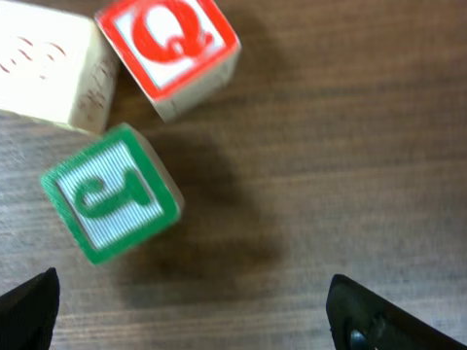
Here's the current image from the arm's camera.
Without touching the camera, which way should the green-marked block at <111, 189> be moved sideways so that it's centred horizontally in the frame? right
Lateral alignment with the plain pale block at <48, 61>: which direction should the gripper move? left
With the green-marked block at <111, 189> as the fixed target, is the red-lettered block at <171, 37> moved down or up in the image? down
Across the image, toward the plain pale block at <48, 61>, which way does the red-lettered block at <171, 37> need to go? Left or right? left
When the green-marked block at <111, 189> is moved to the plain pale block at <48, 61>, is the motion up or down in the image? up
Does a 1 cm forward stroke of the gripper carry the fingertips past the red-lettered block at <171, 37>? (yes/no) no
